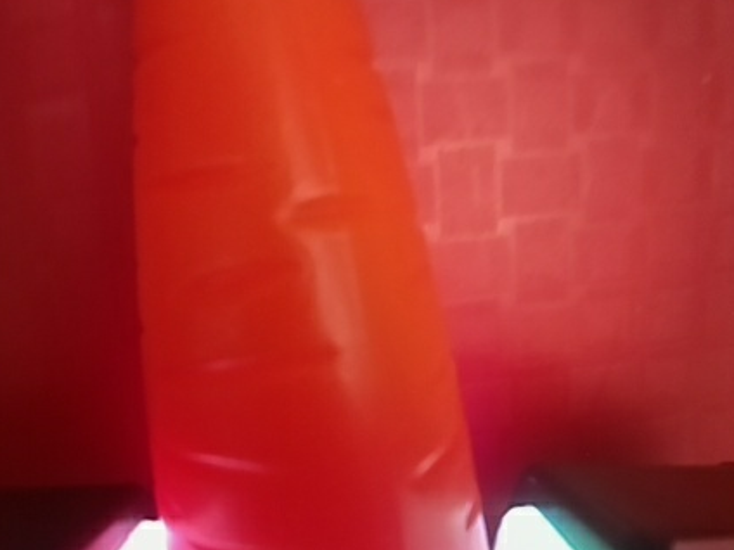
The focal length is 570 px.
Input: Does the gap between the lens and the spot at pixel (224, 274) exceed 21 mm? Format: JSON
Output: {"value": true}
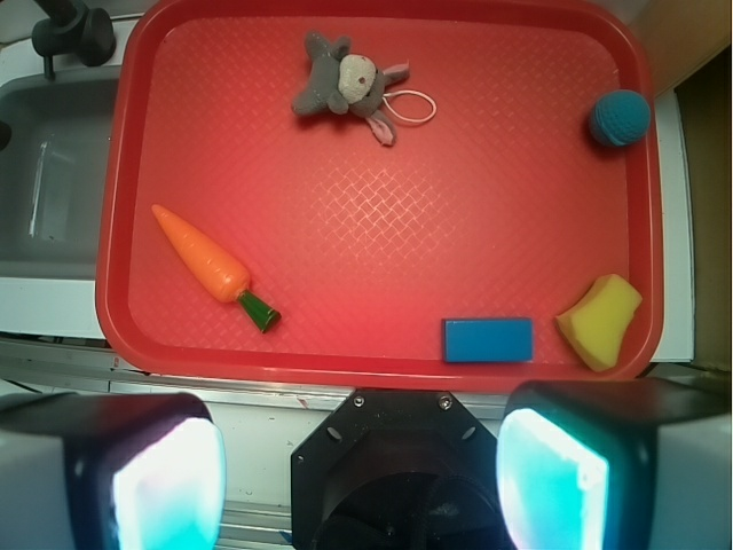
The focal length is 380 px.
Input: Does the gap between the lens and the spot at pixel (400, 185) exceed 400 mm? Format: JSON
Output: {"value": false}
